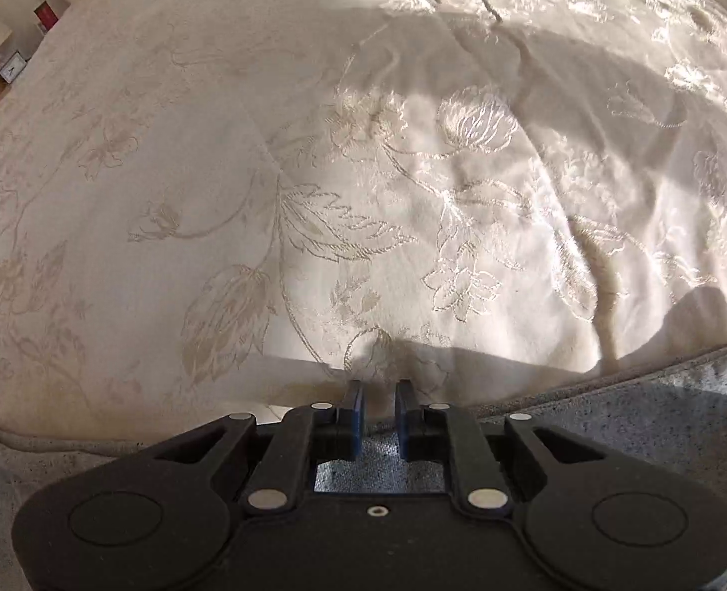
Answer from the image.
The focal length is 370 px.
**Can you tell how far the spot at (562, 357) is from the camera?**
0.162 metres

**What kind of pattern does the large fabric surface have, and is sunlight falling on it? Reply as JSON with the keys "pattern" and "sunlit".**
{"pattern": "flowers and leaves", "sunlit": true}

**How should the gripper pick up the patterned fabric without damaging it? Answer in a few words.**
Pinch a fold gently, without snagging threads.

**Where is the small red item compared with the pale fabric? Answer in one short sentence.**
The red item is beyond the pale fabric, at the top left of the view.

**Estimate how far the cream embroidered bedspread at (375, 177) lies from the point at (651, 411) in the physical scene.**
0.198 metres

